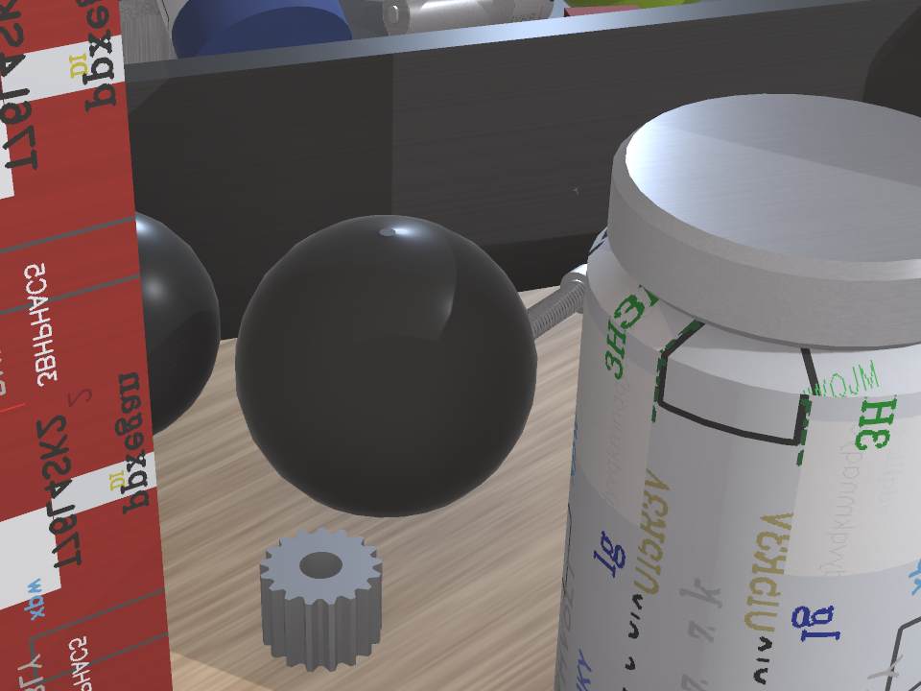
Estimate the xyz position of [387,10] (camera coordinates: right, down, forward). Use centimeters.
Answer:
(-2.6, -12.0, 60.5)

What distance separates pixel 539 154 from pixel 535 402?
0.233ft

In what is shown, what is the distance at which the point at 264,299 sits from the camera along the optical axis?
358 mm

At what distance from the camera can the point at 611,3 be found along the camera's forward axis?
60.3 cm

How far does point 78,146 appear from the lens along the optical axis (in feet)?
0.77

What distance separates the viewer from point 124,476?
0.868 ft

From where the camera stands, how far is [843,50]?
47.1 cm

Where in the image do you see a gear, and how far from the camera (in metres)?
[320, 599], 0.331 metres

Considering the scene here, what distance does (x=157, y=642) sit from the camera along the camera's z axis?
11.21 inches

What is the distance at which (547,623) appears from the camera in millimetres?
353

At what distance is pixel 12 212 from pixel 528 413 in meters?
0.16

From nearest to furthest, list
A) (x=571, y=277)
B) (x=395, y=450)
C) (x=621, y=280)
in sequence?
(x=621, y=280)
(x=395, y=450)
(x=571, y=277)

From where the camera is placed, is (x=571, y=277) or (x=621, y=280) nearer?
(x=621, y=280)

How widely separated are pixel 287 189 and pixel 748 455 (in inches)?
7.97

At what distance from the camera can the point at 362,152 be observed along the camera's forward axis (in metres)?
0.43

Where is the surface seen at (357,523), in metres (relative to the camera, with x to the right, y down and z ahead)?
(-0.023, 0.040, 0.380)

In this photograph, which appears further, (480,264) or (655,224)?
(480,264)

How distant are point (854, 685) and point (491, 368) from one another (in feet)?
0.34
